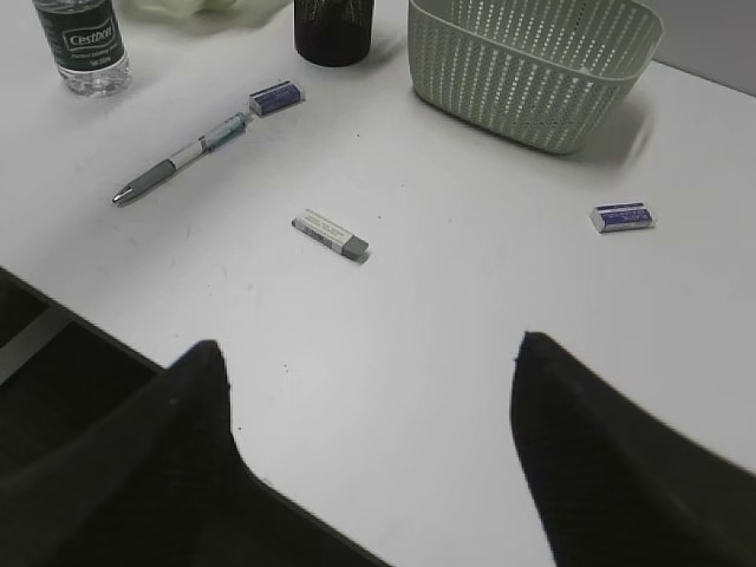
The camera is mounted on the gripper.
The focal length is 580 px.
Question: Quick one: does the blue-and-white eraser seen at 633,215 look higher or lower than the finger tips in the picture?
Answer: higher

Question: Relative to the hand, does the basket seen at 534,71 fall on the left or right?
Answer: right

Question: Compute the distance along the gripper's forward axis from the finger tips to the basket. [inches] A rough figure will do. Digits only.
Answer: 15

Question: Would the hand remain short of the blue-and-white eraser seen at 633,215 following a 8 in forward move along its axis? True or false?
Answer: true

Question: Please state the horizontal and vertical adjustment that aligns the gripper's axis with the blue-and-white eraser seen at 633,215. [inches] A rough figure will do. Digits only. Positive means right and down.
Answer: 8, 3

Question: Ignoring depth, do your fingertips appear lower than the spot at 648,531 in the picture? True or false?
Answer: false

